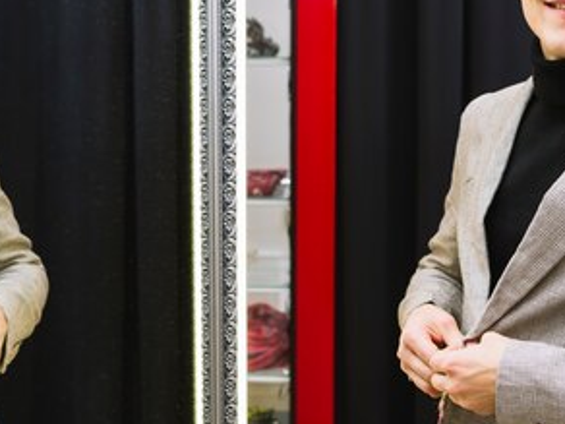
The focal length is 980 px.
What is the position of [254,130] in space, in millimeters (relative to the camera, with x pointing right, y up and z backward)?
(-52, 152, -1835)

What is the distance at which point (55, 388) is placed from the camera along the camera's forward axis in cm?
148

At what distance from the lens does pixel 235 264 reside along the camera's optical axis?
1.67 meters

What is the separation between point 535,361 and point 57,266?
709 millimetres

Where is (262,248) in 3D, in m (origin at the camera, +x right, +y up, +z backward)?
(-0.04, -0.07, -1.87)

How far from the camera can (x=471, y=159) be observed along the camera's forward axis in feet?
5.09

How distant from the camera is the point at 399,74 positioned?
5.79 feet

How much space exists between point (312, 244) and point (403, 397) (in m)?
0.33

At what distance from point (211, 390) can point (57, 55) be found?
2.05 ft

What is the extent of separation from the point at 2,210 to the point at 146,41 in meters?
0.39

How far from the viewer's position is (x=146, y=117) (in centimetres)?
160

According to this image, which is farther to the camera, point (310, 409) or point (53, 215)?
point (310, 409)

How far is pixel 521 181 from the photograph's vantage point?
1363 mm

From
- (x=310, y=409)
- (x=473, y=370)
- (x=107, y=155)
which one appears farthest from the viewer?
(x=310, y=409)

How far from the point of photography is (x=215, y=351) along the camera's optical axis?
5.54ft

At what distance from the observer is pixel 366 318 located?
1829mm

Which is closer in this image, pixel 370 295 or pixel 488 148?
pixel 488 148

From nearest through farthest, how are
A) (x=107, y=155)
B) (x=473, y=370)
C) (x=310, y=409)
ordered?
(x=473, y=370)
(x=107, y=155)
(x=310, y=409)

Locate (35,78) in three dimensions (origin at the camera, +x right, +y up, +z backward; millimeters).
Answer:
(-361, 196, -1439)

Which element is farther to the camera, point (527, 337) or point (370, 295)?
point (370, 295)

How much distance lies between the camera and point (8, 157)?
1.40 metres

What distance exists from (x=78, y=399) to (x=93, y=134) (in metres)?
0.41
